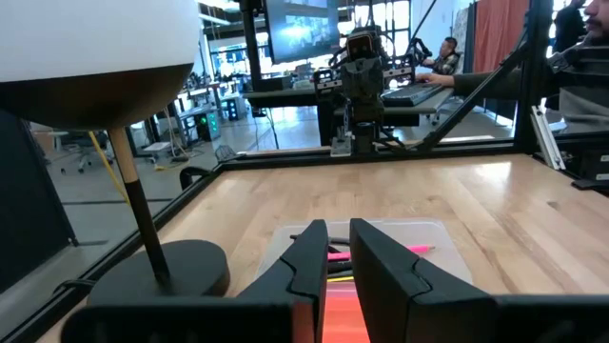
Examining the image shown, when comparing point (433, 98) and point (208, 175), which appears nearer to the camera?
point (208, 175)

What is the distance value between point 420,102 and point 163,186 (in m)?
2.978

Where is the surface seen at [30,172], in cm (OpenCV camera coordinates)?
(-185.1, -1.2, 204.4)

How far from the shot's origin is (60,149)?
4.073m

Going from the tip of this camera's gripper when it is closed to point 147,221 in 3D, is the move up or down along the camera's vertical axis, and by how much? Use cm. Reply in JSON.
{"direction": "down", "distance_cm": 3.3}

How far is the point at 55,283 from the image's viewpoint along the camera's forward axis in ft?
6.076

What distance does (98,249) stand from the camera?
220.1 cm

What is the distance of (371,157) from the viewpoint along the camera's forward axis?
0.755m

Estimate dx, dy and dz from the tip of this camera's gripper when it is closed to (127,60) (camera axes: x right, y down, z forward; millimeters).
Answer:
(-144, -104, 118)

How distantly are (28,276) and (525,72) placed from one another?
273.5cm

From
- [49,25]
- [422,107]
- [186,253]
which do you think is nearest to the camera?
[49,25]

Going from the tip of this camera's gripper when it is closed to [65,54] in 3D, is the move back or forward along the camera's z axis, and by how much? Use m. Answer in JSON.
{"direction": "forward", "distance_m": 0.097}

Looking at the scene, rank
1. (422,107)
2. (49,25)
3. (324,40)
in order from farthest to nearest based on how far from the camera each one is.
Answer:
(324,40) > (422,107) > (49,25)

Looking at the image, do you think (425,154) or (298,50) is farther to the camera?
(298,50)

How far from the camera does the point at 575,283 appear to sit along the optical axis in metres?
0.320

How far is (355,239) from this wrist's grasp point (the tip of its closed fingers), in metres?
0.015

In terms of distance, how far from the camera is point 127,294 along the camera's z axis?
33.8 centimetres

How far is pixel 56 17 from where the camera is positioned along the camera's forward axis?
0.657ft

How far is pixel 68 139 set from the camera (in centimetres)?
415.2

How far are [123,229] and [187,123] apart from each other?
2490 millimetres

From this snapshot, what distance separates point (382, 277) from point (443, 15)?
14.824ft

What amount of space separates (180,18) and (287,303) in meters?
0.290

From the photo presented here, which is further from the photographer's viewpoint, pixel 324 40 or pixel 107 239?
pixel 107 239

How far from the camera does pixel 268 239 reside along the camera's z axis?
47.1cm

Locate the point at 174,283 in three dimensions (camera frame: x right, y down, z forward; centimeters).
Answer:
(-15.1, 12.4, 34.9)

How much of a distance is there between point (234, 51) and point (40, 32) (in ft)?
16.066

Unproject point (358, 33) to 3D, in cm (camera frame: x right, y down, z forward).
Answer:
(9.4, -25.9, 56.5)
